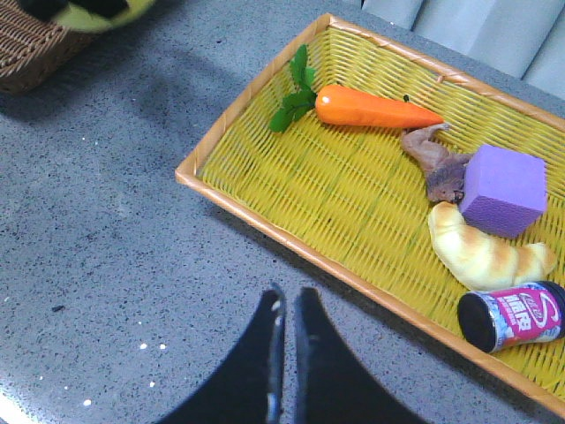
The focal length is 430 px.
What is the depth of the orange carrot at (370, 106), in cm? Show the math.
Actual size ~ 12.3 cm
Edges: (315, 103), (428, 110)
Apparent size = sqrt((428 - 315)**2 + (110 - 103)**2) = 113 px
Distance from the camera = focal length * actual size / apparent size = 430 * 12.3 / 113 = 46.8 cm
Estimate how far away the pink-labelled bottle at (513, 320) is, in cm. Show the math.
Actual size ~ 4.3 cm
Edges: (509, 288), (517, 344)
Apparent size = sqrt((517 - 509)**2 + (344 - 288)**2) = 57 px
Distance from the camera = focal length * actual size / apparent size = 430 * 4.3 / 57 = 32.4 cm
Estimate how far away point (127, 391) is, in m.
0.327
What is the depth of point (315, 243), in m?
0.402
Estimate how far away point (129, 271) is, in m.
0.376
